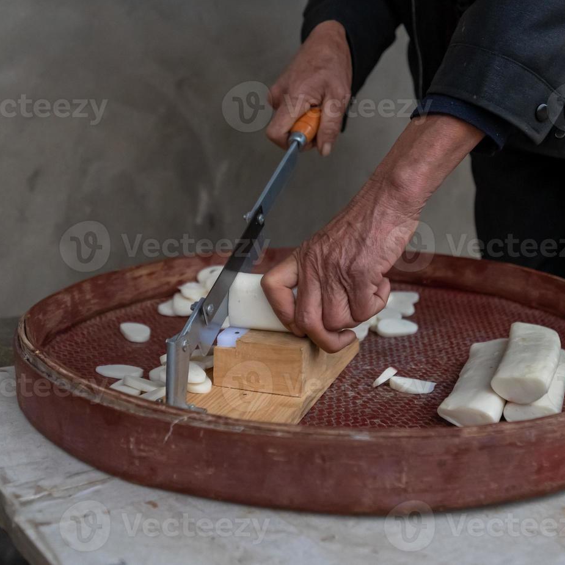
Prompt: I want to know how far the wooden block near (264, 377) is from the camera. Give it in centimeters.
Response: 115.1 centimeters, roughly.

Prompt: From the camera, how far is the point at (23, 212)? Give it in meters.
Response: I'd estimate 1.730 meters.

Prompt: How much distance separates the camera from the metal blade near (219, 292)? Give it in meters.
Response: 1.178 meters from the camera.

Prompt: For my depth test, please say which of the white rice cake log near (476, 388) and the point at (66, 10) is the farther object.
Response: The point at (66, 10) is farther.

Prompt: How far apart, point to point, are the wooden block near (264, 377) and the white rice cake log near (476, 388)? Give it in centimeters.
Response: 20.1 centimeters or so.

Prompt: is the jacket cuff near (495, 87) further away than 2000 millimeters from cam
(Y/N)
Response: N

